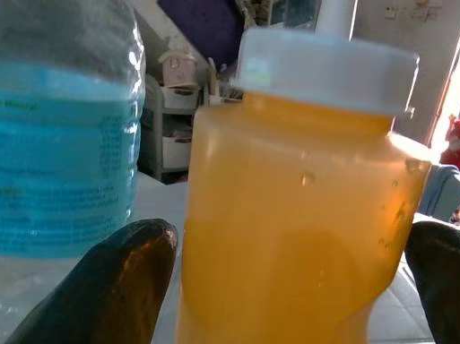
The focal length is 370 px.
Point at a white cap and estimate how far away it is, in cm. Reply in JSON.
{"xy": [294, 64], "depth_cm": 6.1}
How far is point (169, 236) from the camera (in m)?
0.09
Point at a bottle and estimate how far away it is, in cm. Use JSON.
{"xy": [304, 187], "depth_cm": 6.6}
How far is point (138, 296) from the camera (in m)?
0.07
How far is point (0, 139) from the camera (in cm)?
10.2
